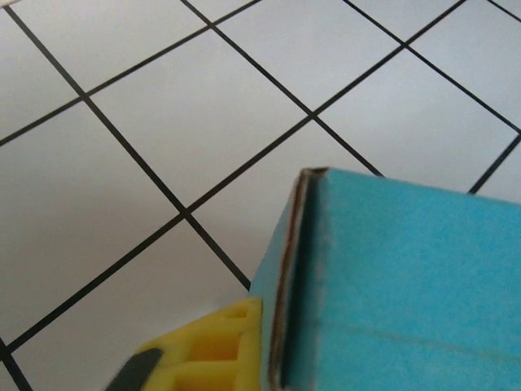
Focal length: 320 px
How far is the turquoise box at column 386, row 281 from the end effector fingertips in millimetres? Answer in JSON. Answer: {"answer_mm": 44}
